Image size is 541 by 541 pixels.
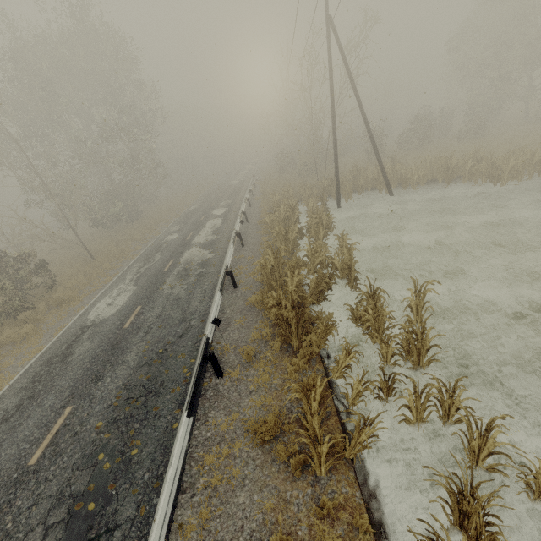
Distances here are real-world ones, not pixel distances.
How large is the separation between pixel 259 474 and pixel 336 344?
4.28 m

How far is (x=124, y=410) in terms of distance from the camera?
284 inches

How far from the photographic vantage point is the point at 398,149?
32.4 metres

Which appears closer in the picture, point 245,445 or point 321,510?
point 321,510

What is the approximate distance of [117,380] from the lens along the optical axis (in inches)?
326

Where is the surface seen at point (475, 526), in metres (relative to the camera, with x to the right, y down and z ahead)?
(2.88, 3.59, 3.80)

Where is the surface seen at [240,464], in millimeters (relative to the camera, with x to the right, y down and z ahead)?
(-619, 4001, 5578)

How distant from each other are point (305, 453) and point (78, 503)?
4.64 metres

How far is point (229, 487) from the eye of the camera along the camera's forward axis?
526cm

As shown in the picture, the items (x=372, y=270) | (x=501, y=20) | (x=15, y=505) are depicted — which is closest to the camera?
(x=15, y=505)

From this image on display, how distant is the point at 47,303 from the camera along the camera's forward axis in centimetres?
1516

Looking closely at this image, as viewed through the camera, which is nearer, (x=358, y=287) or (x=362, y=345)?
(x=362, y=345)

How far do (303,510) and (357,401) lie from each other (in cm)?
242

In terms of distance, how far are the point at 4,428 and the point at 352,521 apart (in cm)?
943

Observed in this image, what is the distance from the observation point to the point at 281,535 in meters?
4.24

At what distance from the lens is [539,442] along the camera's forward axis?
5.22 meters

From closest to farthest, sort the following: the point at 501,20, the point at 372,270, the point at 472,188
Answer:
the point at 372,270, the point at 472,188, the point at 501,20

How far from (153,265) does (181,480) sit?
13.4 m

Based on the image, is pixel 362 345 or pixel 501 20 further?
pixel 501 20

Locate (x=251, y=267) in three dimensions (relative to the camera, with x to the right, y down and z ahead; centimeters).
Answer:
(-97, -15, 1381)

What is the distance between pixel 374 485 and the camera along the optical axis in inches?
199

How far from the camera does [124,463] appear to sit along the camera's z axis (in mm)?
5941
